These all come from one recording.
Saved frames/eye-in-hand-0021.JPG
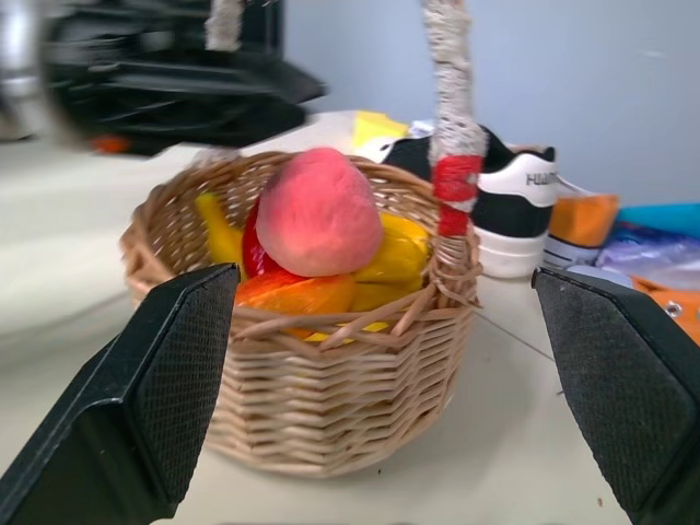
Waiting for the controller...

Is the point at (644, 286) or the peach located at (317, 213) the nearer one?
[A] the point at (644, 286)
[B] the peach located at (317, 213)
B

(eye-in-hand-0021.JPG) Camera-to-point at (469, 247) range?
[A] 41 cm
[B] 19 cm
B

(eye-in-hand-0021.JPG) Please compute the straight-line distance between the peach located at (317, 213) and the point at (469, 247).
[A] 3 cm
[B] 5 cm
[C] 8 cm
C

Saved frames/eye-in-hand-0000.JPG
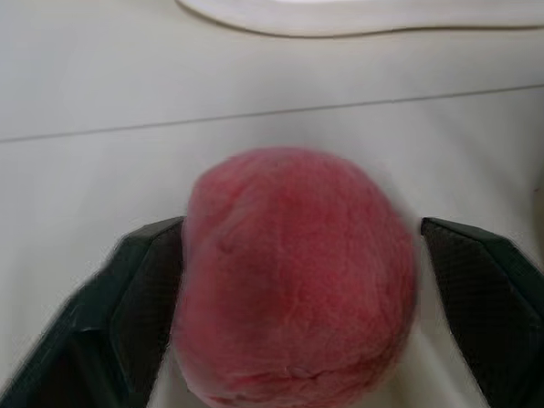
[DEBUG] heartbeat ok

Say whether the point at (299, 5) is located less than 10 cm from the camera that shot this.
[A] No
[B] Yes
A

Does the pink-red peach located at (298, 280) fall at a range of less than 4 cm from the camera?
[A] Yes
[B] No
B

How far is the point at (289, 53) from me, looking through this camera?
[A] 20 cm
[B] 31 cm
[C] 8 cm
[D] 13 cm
A

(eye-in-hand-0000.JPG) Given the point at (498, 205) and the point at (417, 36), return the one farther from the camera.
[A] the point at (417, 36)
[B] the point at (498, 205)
A

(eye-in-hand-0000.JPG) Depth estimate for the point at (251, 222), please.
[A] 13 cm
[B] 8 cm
B

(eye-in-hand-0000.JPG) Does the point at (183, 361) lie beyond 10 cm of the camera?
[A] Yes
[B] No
B

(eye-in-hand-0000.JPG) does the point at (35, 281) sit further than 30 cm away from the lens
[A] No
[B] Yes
A

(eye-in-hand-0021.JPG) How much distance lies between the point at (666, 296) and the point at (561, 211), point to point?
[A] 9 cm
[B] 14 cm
B

